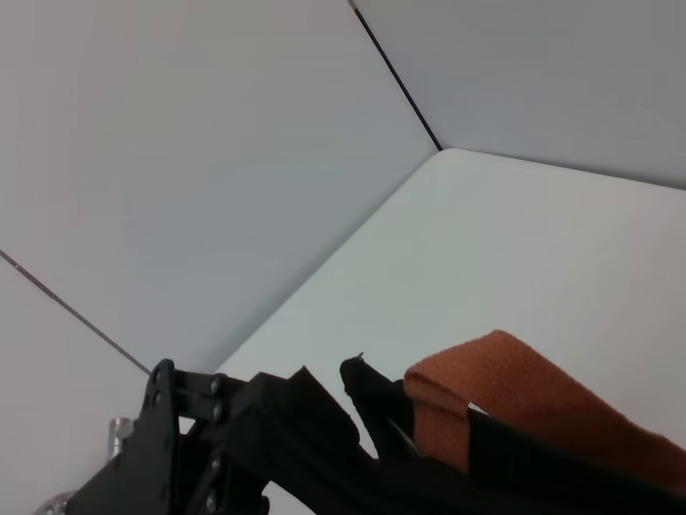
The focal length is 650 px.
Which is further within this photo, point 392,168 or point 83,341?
point 392,168

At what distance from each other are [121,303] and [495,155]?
403mm

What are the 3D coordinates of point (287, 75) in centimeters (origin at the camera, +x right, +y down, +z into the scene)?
(-6.3, -18.4, 65.3)

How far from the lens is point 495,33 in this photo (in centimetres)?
52.4

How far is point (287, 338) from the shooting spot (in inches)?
25.38

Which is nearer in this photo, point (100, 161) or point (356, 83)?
point (100, 161)

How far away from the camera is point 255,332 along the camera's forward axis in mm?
708

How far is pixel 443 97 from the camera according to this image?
0.663 meters

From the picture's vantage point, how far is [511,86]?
56.2 centimetres

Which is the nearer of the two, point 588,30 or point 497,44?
point 588,30

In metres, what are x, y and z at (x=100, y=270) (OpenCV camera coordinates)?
(-0.237, 0.011, 0.619)

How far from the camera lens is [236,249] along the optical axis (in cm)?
67.8

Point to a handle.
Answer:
(516, 396)

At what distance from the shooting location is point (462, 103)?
2.111 ft

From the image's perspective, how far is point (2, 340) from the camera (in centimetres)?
59.4

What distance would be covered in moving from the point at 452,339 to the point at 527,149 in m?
0.216

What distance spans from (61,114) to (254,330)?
287 millimetres

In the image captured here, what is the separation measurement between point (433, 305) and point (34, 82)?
1.261 feet
